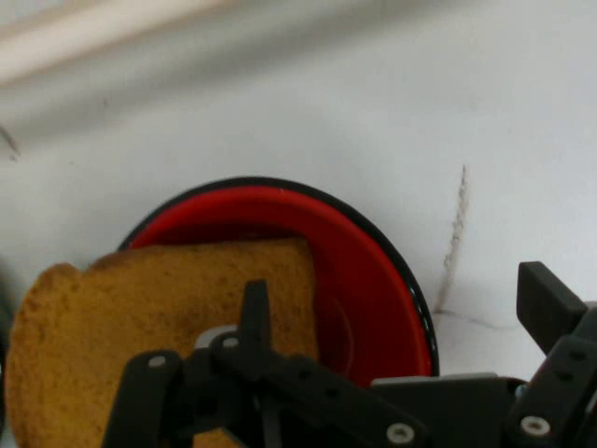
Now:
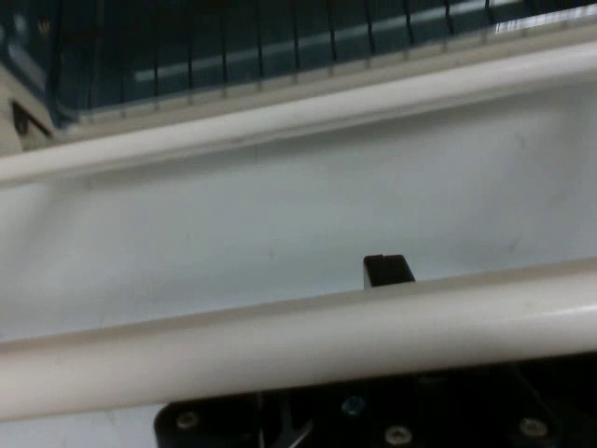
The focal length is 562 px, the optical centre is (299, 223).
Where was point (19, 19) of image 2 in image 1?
out of view
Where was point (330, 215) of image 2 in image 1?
out of view
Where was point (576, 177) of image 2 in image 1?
out of view
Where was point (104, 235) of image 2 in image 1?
out of view
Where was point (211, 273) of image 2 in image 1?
out of view
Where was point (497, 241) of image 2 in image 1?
out of view
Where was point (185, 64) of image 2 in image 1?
out of view
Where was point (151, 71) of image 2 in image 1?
out of view
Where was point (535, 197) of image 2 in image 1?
out of view
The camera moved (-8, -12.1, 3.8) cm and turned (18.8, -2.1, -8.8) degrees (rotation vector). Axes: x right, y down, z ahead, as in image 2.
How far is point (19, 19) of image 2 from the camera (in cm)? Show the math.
Match in image 1: out of view, so can't triangulate
Depth ≈ 34.3 cm
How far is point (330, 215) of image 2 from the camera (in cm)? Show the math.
Match in image 1: out of view, so can't triangulate
Depth ≈ 37.4 cm
